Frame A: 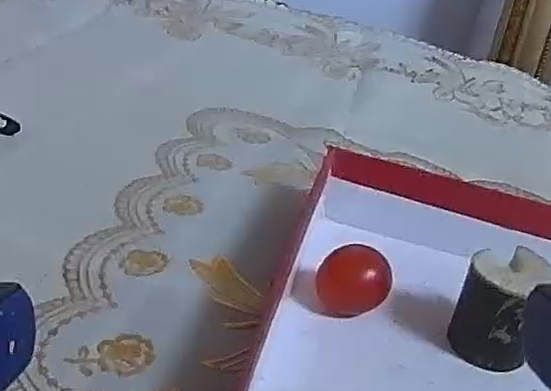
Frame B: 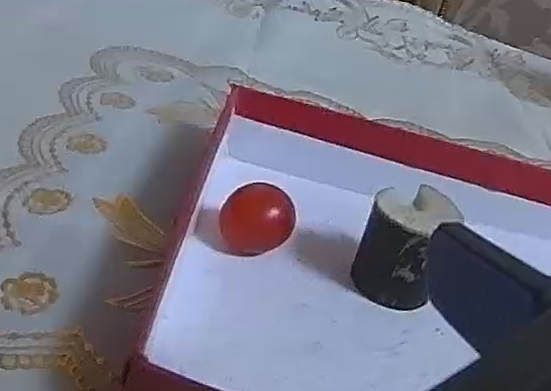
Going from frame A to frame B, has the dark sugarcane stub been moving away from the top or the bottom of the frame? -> the bottom
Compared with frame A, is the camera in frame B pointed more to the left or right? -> right
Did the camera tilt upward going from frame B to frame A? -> yes
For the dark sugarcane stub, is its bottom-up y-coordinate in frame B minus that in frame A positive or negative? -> positive
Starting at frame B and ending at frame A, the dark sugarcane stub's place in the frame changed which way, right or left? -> right
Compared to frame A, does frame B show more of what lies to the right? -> yes
